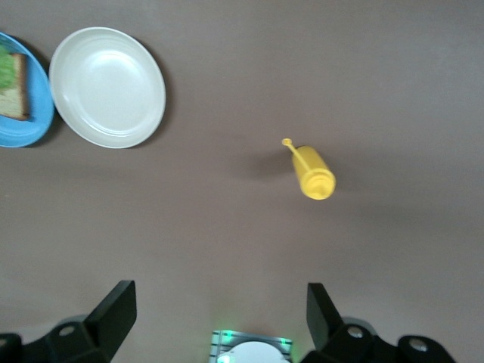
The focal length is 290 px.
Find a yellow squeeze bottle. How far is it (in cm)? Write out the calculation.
Pixel: (316, 179)
Edge pixels: (295, 172), (323, 161)
Apparent span = √((323 − 295)² + (172 − 161)²) = 30 px
Real span ≈ 4.5 cm
Depth = focal length × real span ÷ apparent span = 290 × 4.5 ÷ 30 = 43.5 cm
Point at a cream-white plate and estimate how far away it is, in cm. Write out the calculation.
Pixel: (107, 79)
Edge pixels: (107, 28), (107, 147)
Apparent span = 147 − 28 = 119 px
Real span ≈ 19.8 cm
Depth = focal length × real span ÷ apparent span = 290 × 19.8 ÷ 119 = 48.3 cm
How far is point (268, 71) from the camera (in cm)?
49.8
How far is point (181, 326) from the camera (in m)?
0.708
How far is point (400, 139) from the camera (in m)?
0.527
